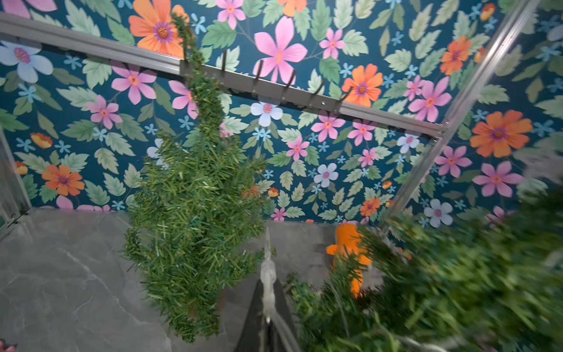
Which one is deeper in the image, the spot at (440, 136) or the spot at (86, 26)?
The farther one is the spot at (440, 136).
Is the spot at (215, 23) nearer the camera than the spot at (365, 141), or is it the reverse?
The spot at (215, 23).
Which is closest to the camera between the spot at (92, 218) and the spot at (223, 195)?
The spot at (223, 195) sits closer.
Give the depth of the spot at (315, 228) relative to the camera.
The spot at (315, 228) sits about 709 mm away.
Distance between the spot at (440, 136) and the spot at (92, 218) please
Just about 1062 mm.
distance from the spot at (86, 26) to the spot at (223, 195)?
About 453 mm, straight-line.
